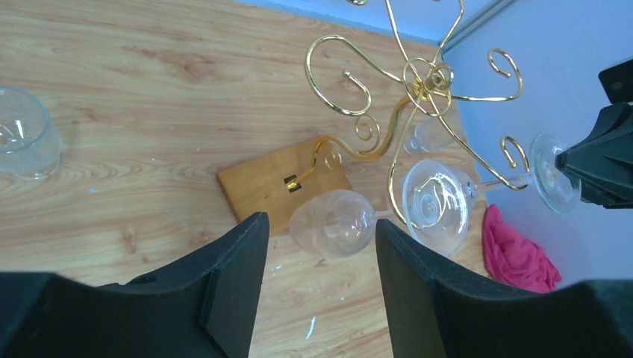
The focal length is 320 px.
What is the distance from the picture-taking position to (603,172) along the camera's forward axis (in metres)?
0.262

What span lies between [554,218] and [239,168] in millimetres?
726

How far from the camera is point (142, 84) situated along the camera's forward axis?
47.3 centimetres

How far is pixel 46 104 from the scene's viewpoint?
0.407 meters

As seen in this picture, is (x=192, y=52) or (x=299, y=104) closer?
(x=192, y=52)

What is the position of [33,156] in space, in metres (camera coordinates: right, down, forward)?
(-0.291, -0.026, 0.321)

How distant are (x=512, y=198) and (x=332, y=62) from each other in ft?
1.880

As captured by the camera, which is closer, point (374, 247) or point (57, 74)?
point (57, 74)

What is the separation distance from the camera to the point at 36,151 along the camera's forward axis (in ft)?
1.045

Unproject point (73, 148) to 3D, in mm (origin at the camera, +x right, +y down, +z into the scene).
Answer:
(-320, -44, 409)

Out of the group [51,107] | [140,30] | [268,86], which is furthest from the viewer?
[268,86]

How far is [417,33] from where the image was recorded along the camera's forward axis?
0.861 metres

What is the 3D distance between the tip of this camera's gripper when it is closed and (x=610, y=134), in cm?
28.1

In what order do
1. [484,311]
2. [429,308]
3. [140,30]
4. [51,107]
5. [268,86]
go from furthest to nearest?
[268,86], [140,30], [51,107], [429,308], [484,311]

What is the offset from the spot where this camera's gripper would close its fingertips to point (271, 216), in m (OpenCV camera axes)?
(-0.078, 0.034, 0.347)

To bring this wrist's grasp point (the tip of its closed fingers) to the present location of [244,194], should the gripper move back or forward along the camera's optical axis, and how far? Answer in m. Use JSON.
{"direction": "forward", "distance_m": 0.336}

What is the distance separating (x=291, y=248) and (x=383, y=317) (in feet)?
0.694

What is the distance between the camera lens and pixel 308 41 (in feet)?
2.172

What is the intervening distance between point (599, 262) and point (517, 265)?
0.157 m

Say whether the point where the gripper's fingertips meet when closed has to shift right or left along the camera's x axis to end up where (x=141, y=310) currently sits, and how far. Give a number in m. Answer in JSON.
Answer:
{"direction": "left", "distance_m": 0.026}

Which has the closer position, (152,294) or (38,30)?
(152,294)

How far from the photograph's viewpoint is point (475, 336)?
5.4 centimetres

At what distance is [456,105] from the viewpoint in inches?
34.56

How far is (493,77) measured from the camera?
84.4cm

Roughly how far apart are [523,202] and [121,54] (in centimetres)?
90.2

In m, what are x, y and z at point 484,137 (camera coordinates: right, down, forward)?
(0.445, -0.123, 0.876)

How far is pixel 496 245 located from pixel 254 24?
71.4 centimetres
